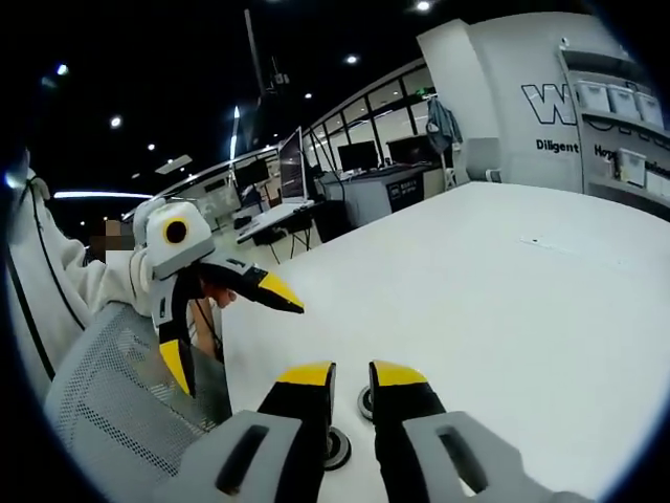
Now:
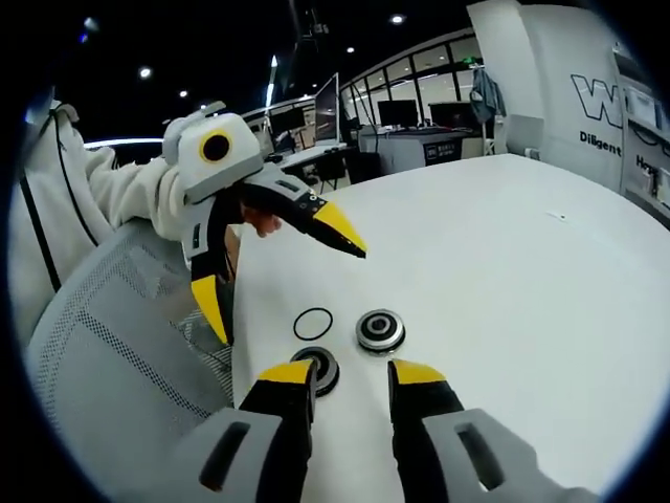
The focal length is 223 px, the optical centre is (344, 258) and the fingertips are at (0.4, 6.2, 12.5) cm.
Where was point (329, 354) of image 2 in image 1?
[340, 433]
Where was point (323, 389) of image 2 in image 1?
[336, 465]
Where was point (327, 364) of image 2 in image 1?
[338, 442]
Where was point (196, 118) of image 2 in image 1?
[159, 203]
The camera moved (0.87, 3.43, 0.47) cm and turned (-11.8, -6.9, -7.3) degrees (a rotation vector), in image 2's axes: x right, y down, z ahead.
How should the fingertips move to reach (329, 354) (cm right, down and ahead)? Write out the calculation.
In image 1: (340, 433)
Lens distortion: too large to triangulate
Estimated depth ≈ 17.1 cm
Right of the camera ≈ -1.3 cm
Down from the camera ≈ 8.0 cm
From the fingertips = (right, down, depth) − fingertips = (-1.3, 8.0, 17.1) − (0.4, 6.2, 12.5) = (-1.7, 1.8, 4.6) cm
Would closing now pinch that exact spot? no
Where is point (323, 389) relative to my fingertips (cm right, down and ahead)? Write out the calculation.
In image 1: (336, 465)
Lens distortion: too large to triangulate
Estimated depth ≈ 15.1 cm
Right of the camera ≈ -1.6 cm
Down from the camera ≈ 10.2 cm
From the fingertips = (right, down, depth) − fingertips = (-1.6, 10.2, 15.1) − (0.4, 6.2, 12.5) = (-2.0, 4.0, 2.6) cm
Would closing now pinch that exact spot? no
